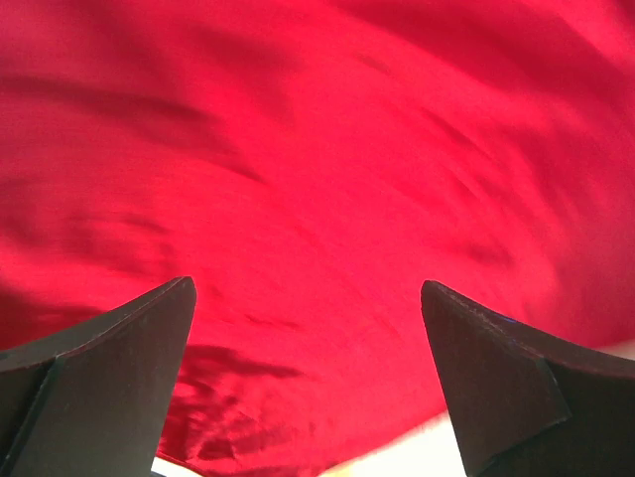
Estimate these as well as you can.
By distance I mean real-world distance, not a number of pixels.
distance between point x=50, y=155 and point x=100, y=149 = 24 mm.
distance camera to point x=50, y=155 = 189 mm.
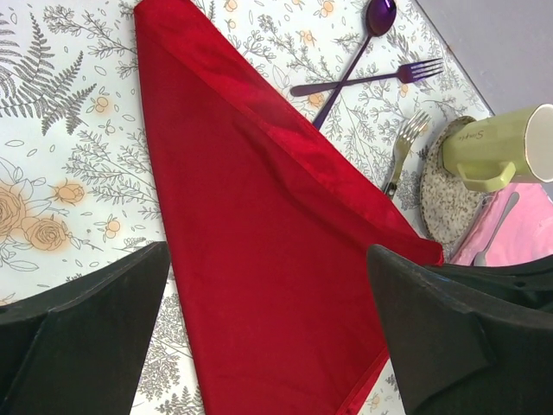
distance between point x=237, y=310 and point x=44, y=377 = 289 mm.
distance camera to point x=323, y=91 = 382 mm.
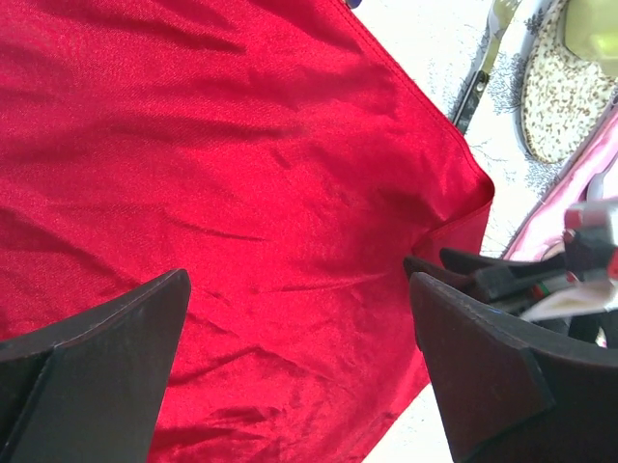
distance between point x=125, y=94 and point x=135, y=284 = 123 mm.
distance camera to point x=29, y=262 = 231 mm.
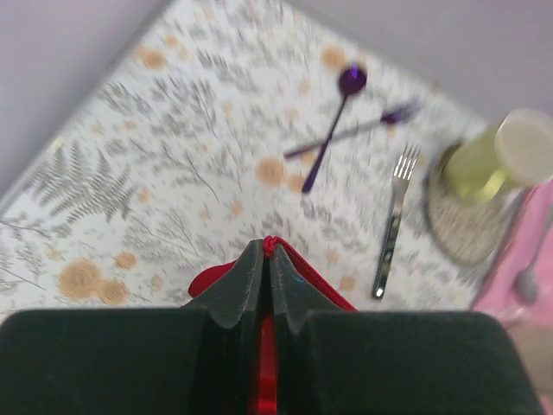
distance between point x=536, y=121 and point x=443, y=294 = 235 mm.
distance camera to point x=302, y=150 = 463 mm.
